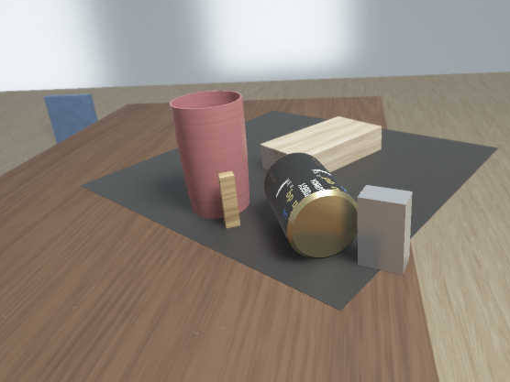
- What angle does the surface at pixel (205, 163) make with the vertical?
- 2 deg
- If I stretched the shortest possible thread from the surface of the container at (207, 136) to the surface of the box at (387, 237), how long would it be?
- 6.3 inches
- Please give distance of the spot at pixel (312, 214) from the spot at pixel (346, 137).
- 9.8 inches
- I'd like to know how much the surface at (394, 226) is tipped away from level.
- 90 deg
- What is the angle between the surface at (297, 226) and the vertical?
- 1 deg
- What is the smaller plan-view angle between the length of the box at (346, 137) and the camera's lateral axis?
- 38 deg
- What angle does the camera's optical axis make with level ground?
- 26 deg
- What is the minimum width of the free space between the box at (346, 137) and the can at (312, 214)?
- 2.3 inches
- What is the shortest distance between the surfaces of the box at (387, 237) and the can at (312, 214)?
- 0.2 inches
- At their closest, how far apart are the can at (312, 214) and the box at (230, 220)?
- 1.3 inches
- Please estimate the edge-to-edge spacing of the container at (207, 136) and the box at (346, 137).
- 2.6 inches
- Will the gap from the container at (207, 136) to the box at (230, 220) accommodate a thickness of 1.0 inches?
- no
